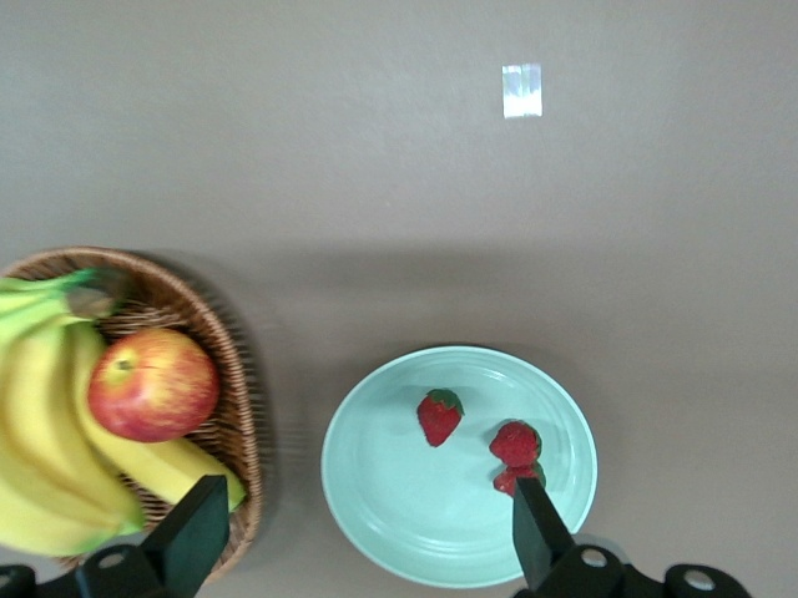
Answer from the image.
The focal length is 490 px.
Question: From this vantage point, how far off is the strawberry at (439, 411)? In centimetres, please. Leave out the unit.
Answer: 32.9

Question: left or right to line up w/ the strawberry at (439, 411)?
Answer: right

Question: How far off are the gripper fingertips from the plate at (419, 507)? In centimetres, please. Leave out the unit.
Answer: 24.1

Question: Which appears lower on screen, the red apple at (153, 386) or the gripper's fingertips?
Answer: the gripper's fingertips

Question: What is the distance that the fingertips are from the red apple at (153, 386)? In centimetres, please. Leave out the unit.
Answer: 19.3

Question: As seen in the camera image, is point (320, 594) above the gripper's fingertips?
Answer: no

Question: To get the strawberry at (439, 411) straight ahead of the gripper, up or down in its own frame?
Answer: down

